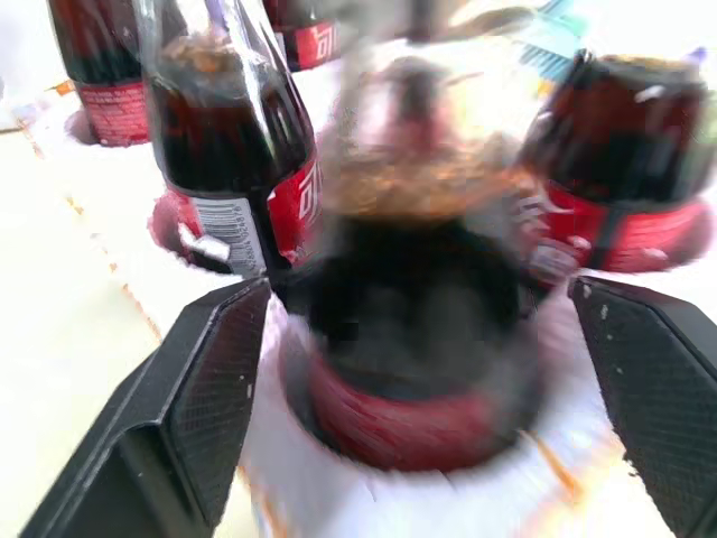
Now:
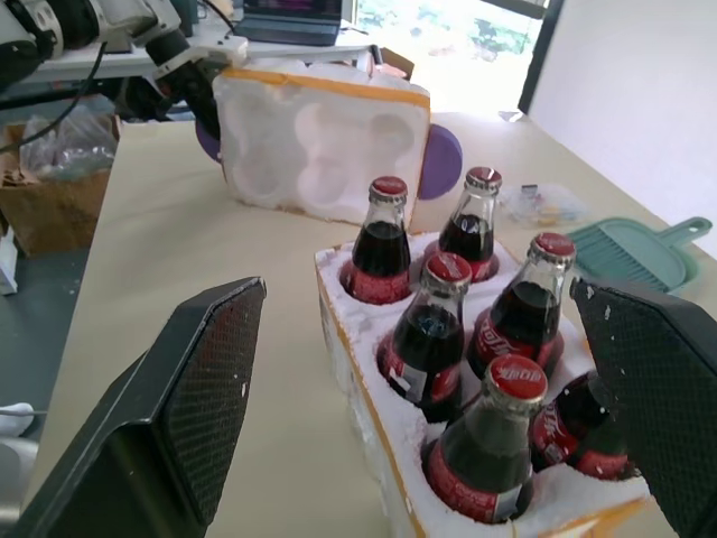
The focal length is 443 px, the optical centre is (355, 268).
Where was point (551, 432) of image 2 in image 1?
[540, 214]
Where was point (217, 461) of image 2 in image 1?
on the gripper
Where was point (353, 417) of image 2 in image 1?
hidden
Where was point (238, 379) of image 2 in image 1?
on the gripper
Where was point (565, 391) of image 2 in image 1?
[544, 121]
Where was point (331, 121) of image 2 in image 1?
out of view
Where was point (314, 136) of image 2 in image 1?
out of view
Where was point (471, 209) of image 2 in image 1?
out of view
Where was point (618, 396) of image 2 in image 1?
on the gripper
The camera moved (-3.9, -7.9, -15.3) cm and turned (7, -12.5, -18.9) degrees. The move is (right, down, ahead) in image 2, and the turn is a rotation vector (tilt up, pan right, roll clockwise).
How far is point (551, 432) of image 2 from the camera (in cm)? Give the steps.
In image 1: (540, 214)
Lens distortion: small
Without the rotation = (540, 214) rotated by (-7, 12.5, 18.9) degrees = (665, 352)
Parallax in x = 665 - 551 = 114 px
Pixels from centre = 665 - 355 = 310 px
Depth = (focal length × move right - pixels from centre × move ahead) / parallax = (443 × (-3.9) - 310 × (-15.3)) / 114 = (-1727.7 - (-4743)) / 114 = 3015.3 / 114 = 26.5 cm
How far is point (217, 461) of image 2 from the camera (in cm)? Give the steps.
In image 1: it moves with the camera, so can't triangulate
Depth by eye ≈ 7.2 cm
